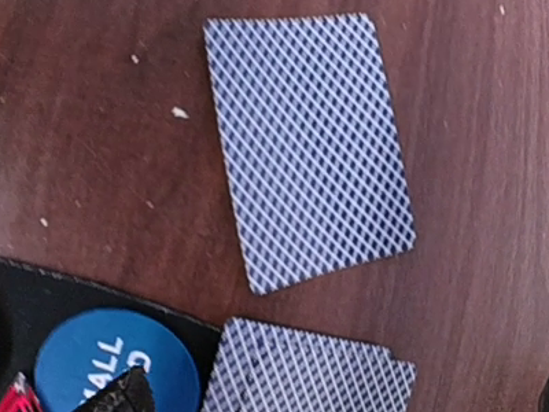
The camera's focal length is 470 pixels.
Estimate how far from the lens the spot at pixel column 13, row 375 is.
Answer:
about 11.8 cm
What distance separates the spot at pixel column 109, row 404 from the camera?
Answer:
about 8.6 cm
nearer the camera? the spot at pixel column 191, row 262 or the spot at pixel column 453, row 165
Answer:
the spot at pixel column 191, row 262
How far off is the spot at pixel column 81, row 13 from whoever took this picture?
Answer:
about 12.6 cm
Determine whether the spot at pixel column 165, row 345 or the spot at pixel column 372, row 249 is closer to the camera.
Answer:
the spot at pixel column 165, row 345
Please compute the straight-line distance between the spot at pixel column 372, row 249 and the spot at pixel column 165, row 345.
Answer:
about 7.5 cm
